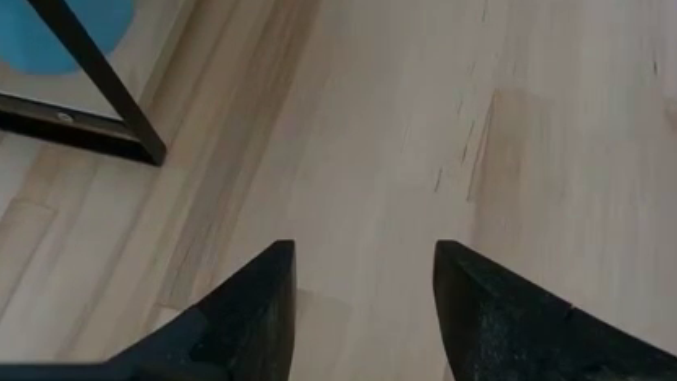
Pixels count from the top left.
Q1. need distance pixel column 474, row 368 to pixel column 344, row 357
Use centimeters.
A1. 16.5

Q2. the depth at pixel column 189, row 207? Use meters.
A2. 0.270

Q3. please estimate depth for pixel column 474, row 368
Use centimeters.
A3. 8.8

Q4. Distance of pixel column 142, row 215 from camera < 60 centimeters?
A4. Yes

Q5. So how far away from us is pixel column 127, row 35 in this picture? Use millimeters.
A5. 254

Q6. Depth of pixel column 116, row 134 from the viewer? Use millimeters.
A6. 266

